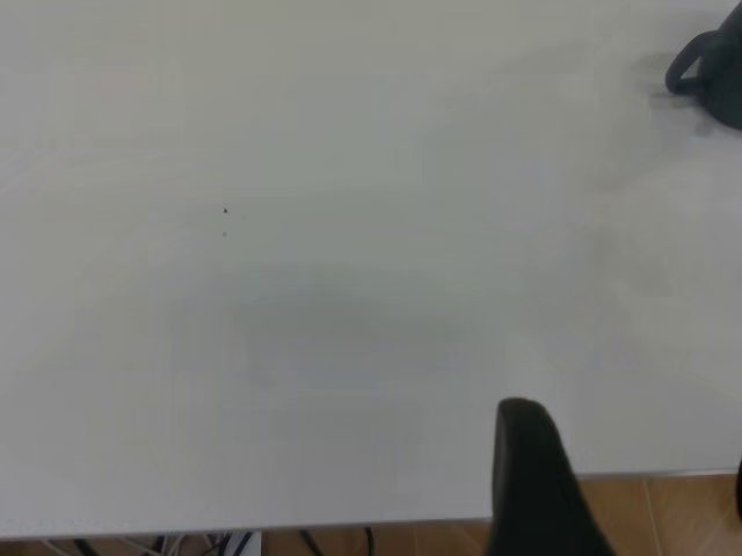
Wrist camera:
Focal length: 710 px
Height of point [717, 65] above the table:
66 mm
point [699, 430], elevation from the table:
0 mm
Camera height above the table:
468 mm
